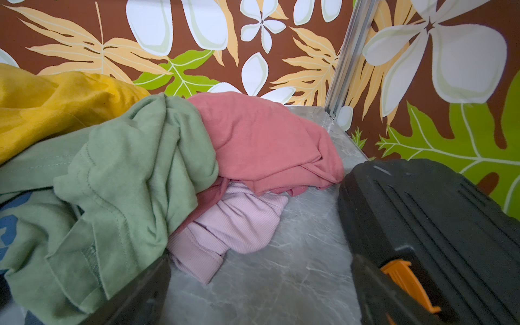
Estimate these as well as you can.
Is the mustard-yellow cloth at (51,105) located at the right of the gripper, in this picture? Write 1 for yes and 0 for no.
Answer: 0
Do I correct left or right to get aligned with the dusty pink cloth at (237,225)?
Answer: For alignment with the dusty pink cloth at (237,225), the direction of travel is left.
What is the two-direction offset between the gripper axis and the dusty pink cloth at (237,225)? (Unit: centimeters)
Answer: Aligning the claw with the dusty pink cloth at (237,225) in the tool frame takes 2.2 cm to the left and 5.5 cm down.
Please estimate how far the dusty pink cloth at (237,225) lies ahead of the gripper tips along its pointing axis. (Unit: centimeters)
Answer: Measured along the approach axis, the fingertips are short of the dusty pink cloth at (237,225) by 8.3 cm.
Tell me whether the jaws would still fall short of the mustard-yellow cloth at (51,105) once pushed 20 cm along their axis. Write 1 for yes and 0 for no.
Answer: 0
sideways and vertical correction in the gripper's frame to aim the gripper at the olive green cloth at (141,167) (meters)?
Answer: In the end effector's frame, pointing the fingers straight at the olive green cloth at (141,167) calls for a shift of 0.088 m to the left and 0.022 m up.
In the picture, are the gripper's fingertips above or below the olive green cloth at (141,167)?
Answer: The gripper's fingertips appear below the olive green cloth at (141,167) in the picture.
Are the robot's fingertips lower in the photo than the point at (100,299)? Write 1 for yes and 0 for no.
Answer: 0.
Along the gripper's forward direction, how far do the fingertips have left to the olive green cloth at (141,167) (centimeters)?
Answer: Only counting the approach direction, the olive green cloth at (141,167) is forward of the fingertip plane by 6.1 cm.
